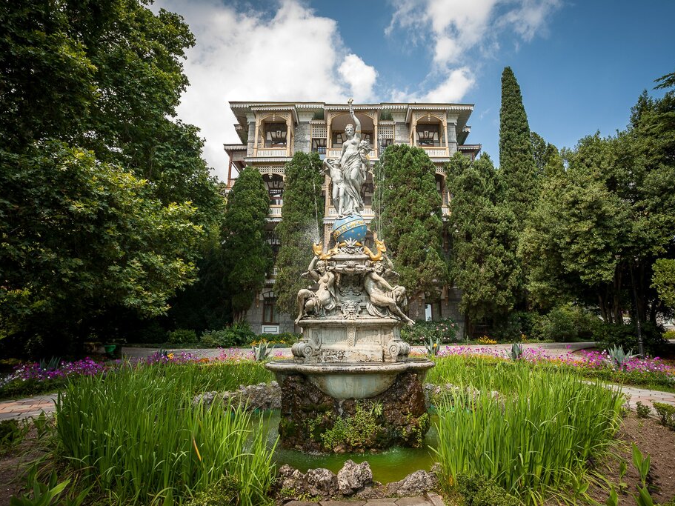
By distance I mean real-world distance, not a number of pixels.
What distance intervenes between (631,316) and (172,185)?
2106 centimetres

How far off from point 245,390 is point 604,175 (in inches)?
624

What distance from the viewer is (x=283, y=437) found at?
17.8ft

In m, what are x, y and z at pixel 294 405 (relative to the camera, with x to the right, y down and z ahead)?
(-0.64, 2.30, 5.52)

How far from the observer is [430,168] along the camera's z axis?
23042mm

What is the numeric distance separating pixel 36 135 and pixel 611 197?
1934cm

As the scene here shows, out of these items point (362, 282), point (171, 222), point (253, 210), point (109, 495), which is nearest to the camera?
point (109, 495)

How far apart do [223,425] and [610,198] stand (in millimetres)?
16017

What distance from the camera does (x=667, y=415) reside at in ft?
16.4

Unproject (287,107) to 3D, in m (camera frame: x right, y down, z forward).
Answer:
(-3.68, -10.80, 27.23)

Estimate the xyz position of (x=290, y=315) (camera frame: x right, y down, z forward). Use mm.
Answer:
(-2809, 3756, 22129)

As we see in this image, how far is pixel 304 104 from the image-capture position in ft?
90.9

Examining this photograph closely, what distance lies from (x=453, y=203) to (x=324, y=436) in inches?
754

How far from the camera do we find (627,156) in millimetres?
14668

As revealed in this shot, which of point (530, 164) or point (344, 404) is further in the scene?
point (530, 164)

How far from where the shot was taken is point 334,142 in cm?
2989

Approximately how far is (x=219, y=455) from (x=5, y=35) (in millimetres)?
10358

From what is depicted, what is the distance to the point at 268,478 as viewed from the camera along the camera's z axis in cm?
312

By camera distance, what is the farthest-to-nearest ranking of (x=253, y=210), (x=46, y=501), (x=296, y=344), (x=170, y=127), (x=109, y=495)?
(x=253, y=210) > (x=170, y=127) > (x=296, y=344) > (x=109, y=495) > (x=46, y=501)

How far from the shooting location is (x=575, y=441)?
3420 mm

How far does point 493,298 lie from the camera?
19.3 meters

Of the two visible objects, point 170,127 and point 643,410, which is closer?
point 643,410

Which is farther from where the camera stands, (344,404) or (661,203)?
(661,203)
